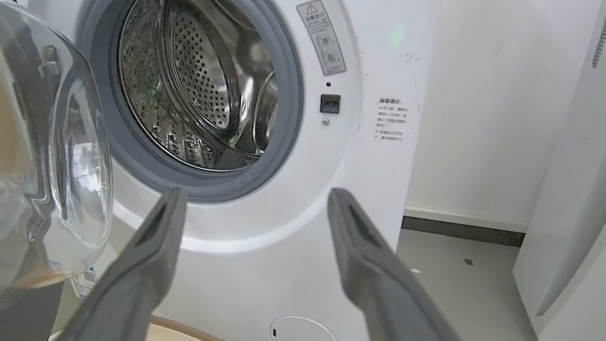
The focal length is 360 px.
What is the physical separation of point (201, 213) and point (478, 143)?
2.207ft

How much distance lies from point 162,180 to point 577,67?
2.738 ft

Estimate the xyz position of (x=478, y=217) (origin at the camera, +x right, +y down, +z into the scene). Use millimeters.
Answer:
(438, 119, 962)

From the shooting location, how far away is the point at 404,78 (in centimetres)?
37.6

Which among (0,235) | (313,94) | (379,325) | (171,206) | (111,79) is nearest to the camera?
(379,325)

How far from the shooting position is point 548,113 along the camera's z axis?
829 mm

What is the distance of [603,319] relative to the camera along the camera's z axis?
632mm

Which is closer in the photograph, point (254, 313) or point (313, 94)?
point (313, 94)

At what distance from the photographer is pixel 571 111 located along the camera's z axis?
2.194ft

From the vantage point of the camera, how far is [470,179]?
925mm

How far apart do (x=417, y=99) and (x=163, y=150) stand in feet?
1.378

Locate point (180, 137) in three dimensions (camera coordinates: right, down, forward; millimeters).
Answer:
(-284, -77, 803)

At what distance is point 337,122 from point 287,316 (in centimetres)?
32.2

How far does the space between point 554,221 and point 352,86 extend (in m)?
0.521

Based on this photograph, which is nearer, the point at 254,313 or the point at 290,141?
the point at 290,141

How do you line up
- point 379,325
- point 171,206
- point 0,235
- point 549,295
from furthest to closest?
1. point 549,295
2. point 0,235
3. point 171,206
4. point 379,325

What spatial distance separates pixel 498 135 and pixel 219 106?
0.648m

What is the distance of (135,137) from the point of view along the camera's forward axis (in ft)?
1.849

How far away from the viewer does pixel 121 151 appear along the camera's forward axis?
519mm

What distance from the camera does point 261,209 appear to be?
50.5cm

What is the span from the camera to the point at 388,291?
7.7 cm

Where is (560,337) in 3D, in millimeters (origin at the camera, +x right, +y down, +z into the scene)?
(454, 297, 676)
